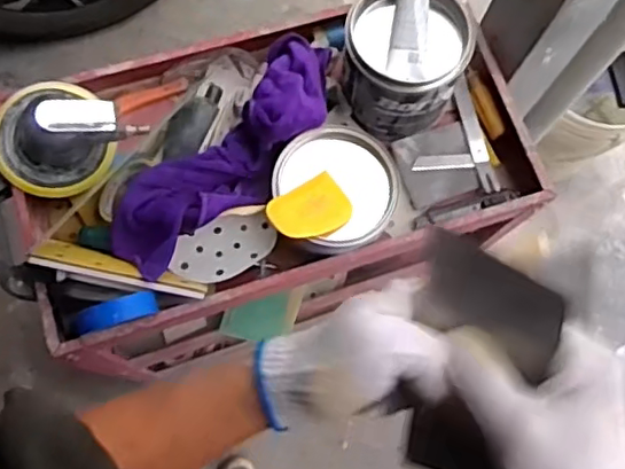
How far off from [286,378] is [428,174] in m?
0.602

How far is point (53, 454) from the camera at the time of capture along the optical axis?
1.165 feet

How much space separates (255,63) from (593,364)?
0.702 metres

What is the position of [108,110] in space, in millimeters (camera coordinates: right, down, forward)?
(-243, -147, 805)

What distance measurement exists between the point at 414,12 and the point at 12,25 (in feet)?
3.802

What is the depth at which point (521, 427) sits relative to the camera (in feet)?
1.056

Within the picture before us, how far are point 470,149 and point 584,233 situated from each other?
2.848ft

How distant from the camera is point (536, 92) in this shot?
990mm

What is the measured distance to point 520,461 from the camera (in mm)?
321

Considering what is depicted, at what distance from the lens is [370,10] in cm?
81.4

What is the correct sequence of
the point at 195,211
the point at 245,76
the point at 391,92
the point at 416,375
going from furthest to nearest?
the point at 245,76 → the point at 391,92 → the point at 195,211 → the point at 416,375

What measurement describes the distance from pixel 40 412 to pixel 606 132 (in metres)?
1.298

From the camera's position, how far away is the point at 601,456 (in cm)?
32.4

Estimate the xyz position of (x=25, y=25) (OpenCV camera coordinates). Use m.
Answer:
(-0.681, -0.496, 1.601)

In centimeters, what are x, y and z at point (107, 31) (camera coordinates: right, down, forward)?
(-52.3, -51.8, 171.9)

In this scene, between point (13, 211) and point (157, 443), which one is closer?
point (157, 443)

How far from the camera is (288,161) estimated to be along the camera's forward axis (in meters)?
0.822

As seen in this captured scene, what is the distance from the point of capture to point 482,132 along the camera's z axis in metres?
0.931

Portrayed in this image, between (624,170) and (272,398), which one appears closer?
(272,398)

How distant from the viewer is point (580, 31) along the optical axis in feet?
2.839

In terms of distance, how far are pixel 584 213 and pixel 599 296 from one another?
0.205 metres

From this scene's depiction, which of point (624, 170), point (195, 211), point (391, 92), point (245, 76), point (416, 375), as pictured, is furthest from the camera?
point (624, 170)
